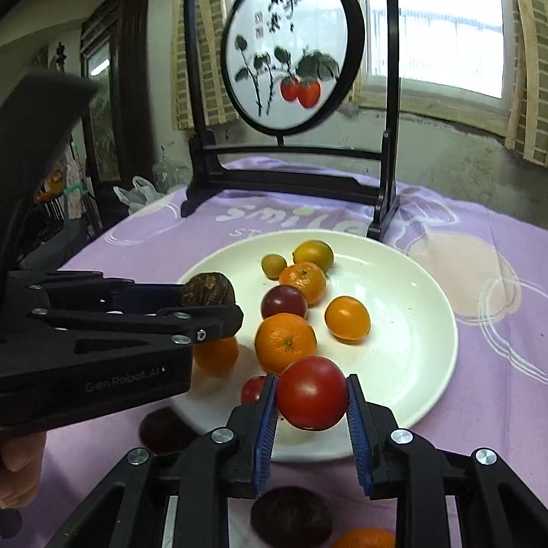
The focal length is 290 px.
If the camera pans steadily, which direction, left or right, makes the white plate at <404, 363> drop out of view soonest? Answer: Left.
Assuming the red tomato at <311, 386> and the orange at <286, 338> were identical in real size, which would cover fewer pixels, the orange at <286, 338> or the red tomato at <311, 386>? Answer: The orange.
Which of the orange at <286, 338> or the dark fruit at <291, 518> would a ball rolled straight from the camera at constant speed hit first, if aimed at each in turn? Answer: The dark fruit.
